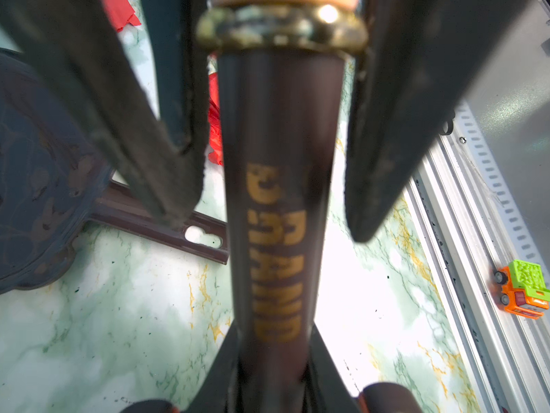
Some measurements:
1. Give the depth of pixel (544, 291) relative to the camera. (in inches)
around 9.4 inches
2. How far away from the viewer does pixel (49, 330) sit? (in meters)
around 0.153 meters
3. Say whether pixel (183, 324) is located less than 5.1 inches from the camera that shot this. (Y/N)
N
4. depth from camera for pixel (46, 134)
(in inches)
around 6.9 inches
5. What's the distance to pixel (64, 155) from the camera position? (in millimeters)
around 176 millimeters
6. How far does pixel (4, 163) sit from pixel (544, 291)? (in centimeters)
around 48.6 centimeters
